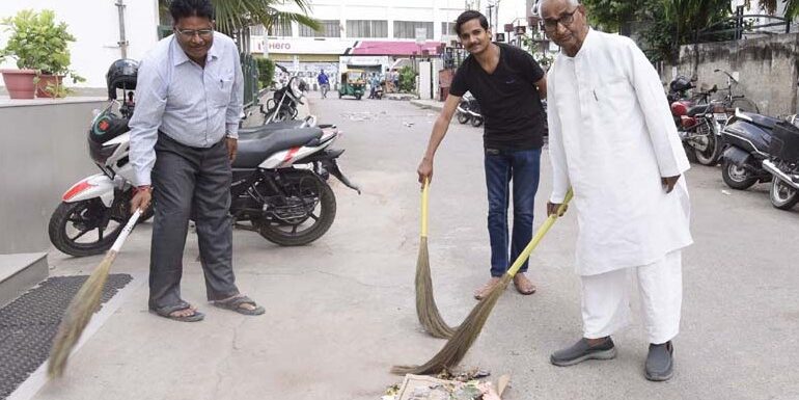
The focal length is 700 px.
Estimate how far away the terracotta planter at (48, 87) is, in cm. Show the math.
Edge pixels: (35, 87), (63, 87)
Physical size ≈ 24.5 cm
Size in pixels = 63 − 35 = 28 px
Distance from the camera = focal length × physical size / size in pixels = 700 × 24.5 / 28 = 612.5 cm
